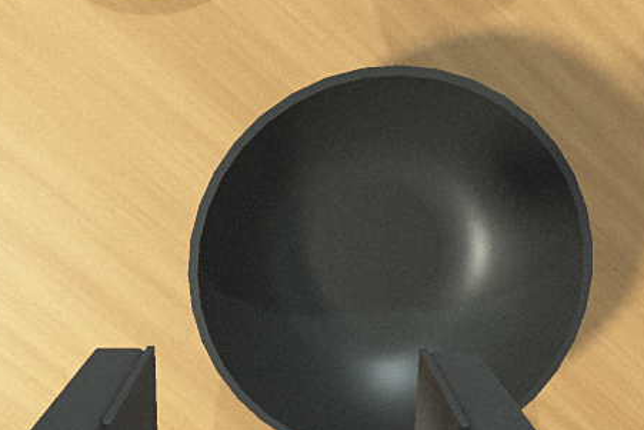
the bowl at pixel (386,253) from gripper fingertips ... 132 mm
the spot at pixel (379,146) from gripper fingertips ... 135 mm
